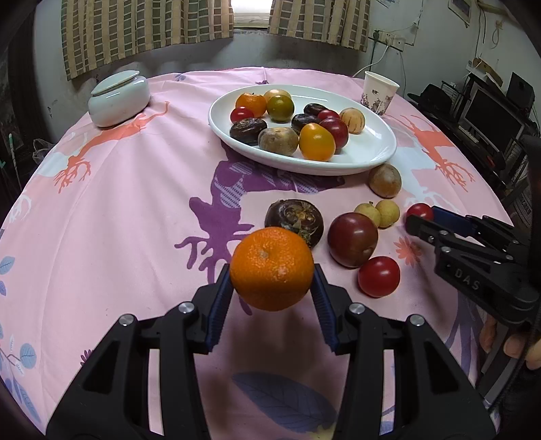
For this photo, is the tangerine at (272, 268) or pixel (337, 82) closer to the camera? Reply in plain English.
In the comparison between the tangerine at (272, 268) and pixel (337, 82), the closer to the camera is the tangerine at (272, 268).
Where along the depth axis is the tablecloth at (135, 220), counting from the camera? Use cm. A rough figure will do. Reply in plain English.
The estimated depth of the tablecloth at (135, 220) from the camera is 16 cm.
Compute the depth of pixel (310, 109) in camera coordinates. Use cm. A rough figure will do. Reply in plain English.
The range from the camera to pixel (310, 109) is 27 cm.
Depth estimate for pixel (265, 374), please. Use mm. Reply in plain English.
In camera coordinates, pixel (265, 374) has a depth of 105 mm.
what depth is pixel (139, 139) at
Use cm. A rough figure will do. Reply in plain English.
The distance from the camera to pixel (139, 139) is 24 cm.
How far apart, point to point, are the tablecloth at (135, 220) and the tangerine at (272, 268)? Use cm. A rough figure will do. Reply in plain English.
The segment joining the tablecloth at (135, 220) and the tangerine at (272, 268) has a length of 14 cm.
